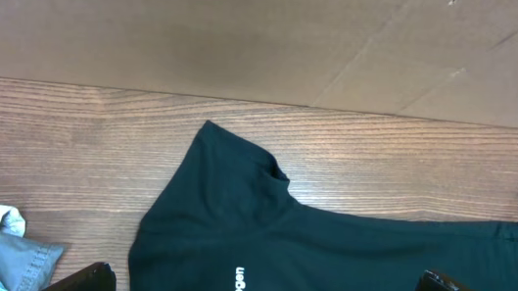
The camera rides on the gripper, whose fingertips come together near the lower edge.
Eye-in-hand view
the grey garment at (x=22, y=259) side-to-side offset from the fingertips ... left: 23.7 centimetres
axial distance tip to the grey garment at (x=22, y=259) ... 16.3 centimetres
